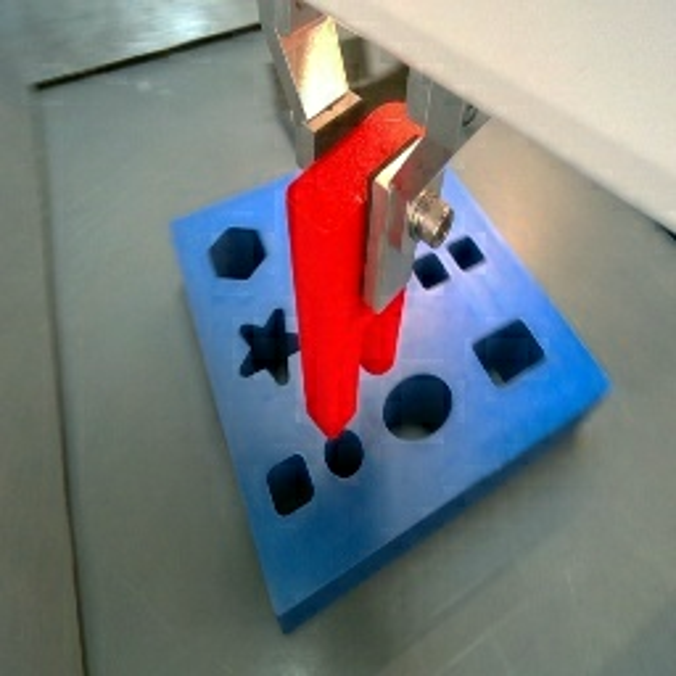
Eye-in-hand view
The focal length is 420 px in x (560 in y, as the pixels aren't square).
A string stretched from the point at (405,473) to the point at (297,534) would measure 0.065 m.
The point at (510,43) is at a depth of 0.065 m.
By my estimate, the point at (297,534) is 0.217 m from the camera.
The camera's distance to the point at (587,518) is greater than its distance to the point at (566,88) by 0.210 m.
The point at (257,405) appears at a camera distance of 0.249 m.
